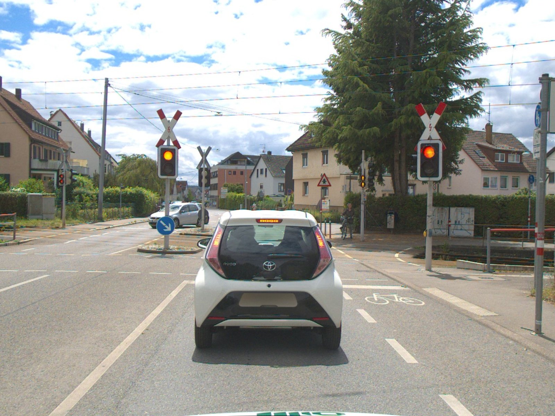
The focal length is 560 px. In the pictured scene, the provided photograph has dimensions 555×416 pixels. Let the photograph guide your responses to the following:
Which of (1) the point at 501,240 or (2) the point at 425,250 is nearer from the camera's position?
(2) the point at 425,250

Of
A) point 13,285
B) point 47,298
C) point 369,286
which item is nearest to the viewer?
point 47,298

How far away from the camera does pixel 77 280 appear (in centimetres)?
1111

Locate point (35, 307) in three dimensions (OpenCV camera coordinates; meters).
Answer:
(-3.55, 1.39, 8.18)

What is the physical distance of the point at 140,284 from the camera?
1081 cm

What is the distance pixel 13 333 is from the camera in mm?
6643

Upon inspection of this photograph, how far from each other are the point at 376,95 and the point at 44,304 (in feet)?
67.3

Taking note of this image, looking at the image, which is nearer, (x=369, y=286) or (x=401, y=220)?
(x=369, y=286)

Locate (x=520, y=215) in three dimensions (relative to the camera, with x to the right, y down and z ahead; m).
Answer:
(11.51, 0.34, 26.64)

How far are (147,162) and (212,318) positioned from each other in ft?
226

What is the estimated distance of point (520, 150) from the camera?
62281 millimetres

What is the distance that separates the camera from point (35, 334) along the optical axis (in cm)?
658

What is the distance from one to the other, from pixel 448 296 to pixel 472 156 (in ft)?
176

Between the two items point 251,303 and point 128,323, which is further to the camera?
point 128,323

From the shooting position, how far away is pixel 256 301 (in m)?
5.88

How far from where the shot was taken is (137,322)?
287 inches

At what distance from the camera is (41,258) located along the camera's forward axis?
15.7m

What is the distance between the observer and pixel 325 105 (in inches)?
1072

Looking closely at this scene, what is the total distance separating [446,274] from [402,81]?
16.2 metres

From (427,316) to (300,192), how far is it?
165ft

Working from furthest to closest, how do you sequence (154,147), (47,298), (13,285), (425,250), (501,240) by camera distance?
1. (501,240)
2. (425,250)
3. (154,147)
4. (13,285)
5. (47,298)

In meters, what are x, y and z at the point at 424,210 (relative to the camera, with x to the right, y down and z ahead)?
(7.43, 0.14, 28.42)

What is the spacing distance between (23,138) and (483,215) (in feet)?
145
